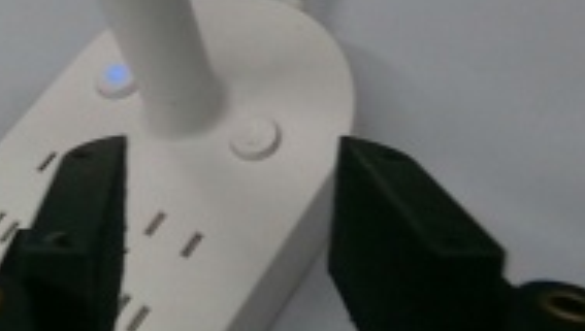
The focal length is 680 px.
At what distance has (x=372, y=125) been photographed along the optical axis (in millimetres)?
229

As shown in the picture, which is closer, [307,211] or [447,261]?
[447,261]

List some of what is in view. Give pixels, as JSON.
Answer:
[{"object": "blue-lit button", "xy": [116, 78]}]

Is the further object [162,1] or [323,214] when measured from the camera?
[323,214]

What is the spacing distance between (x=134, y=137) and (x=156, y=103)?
1.9 centimetres

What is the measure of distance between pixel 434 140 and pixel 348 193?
129 millimetres

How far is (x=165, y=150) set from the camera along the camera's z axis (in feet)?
0.641

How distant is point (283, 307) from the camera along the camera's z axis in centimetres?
19.8

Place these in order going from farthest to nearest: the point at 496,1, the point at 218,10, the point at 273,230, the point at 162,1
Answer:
the point at 496,1 > the point at 218,10 > the point at 273,230 > the point at 162,1

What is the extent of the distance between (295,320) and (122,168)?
10.7 centimetres

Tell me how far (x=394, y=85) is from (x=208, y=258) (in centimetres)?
9.6

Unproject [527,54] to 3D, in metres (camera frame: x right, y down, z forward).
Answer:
(0.075, -0.037, 0.236)

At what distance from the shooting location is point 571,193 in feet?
0.685

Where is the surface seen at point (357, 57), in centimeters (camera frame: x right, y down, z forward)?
(2.2, -3.8, 24.5)

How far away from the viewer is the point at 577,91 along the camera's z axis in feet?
0.744

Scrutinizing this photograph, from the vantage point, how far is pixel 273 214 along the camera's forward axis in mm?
181

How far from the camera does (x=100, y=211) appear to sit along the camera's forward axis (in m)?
0.080

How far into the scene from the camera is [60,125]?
0.205 m
